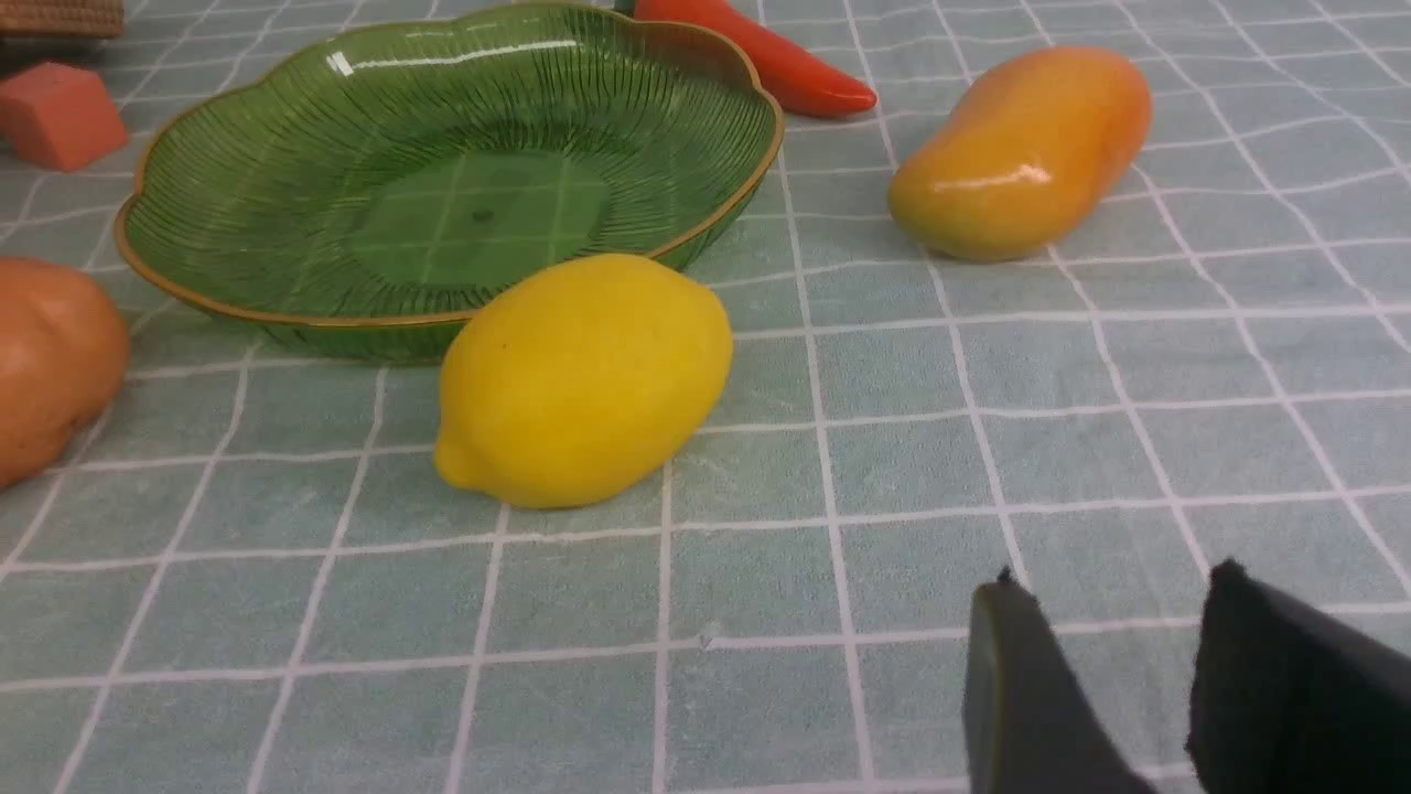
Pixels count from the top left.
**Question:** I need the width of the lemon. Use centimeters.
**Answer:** 7.7

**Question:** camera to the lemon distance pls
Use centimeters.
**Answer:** 25.3

